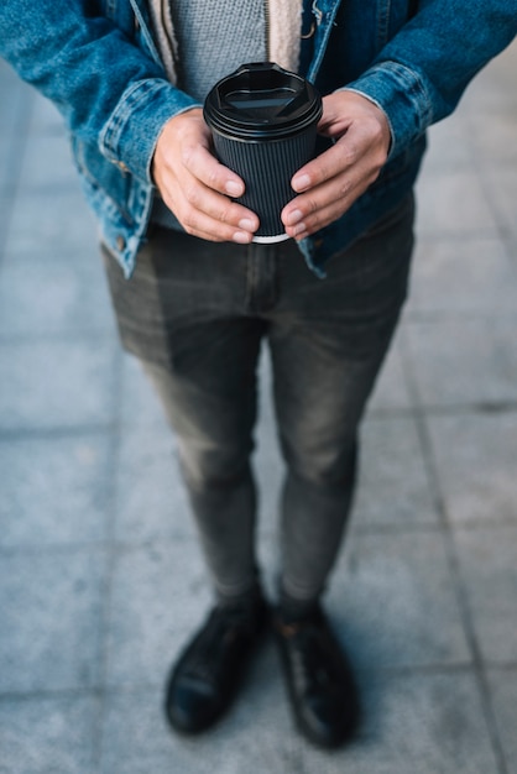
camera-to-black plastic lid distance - 40.4 inches
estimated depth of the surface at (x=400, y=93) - 43.5 inches
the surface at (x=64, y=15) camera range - 43.6 inches
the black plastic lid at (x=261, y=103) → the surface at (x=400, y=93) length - 5.9 inches
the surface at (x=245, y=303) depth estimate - 48.5 inches
